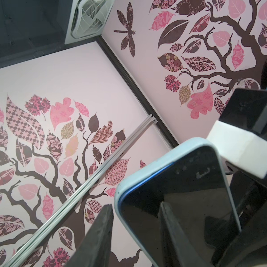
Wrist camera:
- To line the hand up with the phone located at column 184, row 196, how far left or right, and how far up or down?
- Go 34 mm to the right and 4 mm up.
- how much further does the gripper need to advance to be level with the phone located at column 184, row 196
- 8 mm ahead.
